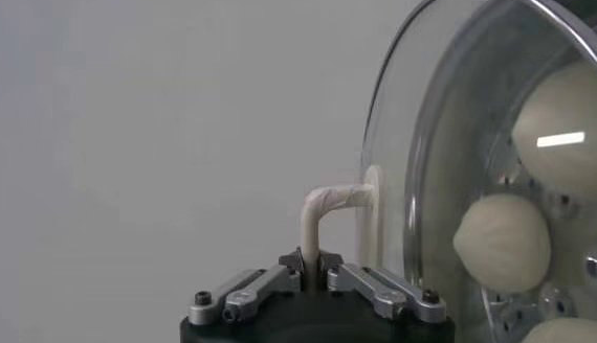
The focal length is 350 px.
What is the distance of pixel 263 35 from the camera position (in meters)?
0.546

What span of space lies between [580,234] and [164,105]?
1.689ft

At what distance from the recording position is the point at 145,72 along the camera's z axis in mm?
531

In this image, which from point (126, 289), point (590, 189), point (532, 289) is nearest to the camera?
point (590, 189)

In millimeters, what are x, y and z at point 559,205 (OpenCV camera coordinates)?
(176, 23, 234)

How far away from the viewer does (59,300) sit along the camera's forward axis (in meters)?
0.504

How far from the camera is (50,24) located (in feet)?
1.728

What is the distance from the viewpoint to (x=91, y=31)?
530 mm

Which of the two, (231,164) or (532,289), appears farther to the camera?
(231,164)

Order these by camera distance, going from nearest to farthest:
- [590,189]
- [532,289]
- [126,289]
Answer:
[590,189]
[532,289]
[126,289]

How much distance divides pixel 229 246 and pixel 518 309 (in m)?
0.375

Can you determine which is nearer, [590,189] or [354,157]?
[590,189]

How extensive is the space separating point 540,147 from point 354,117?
1.221 feet

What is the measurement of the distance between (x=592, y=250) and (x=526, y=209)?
45 millimetres

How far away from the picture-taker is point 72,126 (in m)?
0.519

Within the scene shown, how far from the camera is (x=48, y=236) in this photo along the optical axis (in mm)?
509

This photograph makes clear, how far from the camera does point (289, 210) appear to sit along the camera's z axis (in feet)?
1.736

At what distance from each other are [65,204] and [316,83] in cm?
43.1

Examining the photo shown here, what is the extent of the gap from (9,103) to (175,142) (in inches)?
10.44

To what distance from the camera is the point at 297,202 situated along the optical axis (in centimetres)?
53.0

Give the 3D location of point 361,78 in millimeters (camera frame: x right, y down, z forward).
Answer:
(99, -145, 548)

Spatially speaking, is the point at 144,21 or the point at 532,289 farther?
the point at 144,21

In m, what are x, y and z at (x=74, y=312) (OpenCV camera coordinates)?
(-0.340, 0.214, 0.504)
